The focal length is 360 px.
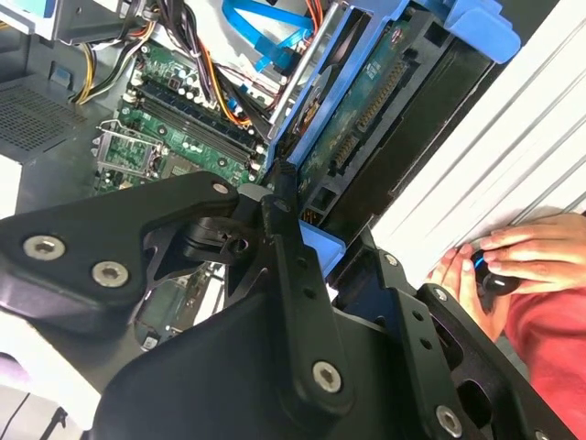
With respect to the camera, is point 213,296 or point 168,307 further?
point 213,296

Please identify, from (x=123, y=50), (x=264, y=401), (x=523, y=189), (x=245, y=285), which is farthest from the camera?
(x=523, y=189)

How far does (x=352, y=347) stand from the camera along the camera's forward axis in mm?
83

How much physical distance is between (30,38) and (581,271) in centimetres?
65.3

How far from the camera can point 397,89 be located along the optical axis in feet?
0.36

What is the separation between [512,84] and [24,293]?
0.45 metres

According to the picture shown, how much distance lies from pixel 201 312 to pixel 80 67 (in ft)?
1.06

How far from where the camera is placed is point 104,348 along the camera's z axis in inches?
2.59

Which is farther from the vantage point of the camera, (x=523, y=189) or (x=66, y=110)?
(x=523, y=189)

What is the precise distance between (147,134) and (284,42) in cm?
20.0

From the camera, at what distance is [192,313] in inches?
18.11

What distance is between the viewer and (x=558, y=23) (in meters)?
0.35

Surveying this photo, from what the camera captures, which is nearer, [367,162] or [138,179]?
[367,162]

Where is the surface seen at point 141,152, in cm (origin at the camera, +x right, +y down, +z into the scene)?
(-17.8, -7.7, 42.8)

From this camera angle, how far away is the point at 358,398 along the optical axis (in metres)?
0.07

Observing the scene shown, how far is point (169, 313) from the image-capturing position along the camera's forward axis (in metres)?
0.44

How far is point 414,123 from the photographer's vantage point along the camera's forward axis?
114 millimetres

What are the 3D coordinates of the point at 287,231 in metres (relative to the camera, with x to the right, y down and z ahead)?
(-0.001, 0.004, 0.107)

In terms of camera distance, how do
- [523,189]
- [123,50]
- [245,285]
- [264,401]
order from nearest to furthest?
[264,401]
[245,285]
[123,50]
[523,189]

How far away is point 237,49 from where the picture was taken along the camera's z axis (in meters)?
0.38

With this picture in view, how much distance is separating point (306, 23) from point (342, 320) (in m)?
0.25

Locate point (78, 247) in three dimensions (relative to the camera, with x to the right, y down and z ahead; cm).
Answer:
(-4.1, 0.6, 6.9)
